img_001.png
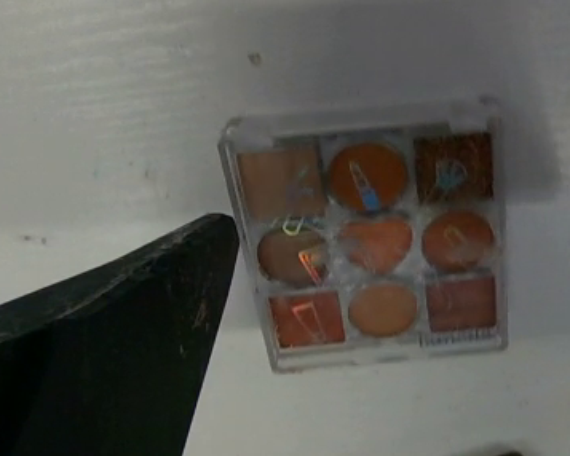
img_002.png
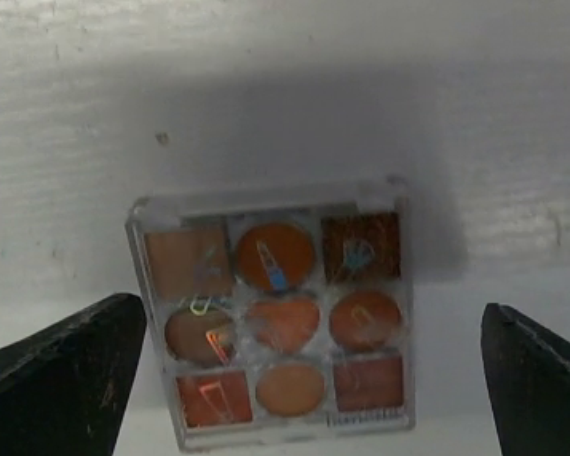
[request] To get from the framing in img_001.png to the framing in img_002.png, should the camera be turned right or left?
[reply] right
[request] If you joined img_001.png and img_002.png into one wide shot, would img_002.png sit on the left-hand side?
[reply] no
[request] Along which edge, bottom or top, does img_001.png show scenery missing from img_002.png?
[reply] bottom
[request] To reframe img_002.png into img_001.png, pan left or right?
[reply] left
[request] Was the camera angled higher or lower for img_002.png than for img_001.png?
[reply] higher
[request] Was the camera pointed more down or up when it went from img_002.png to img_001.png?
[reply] down
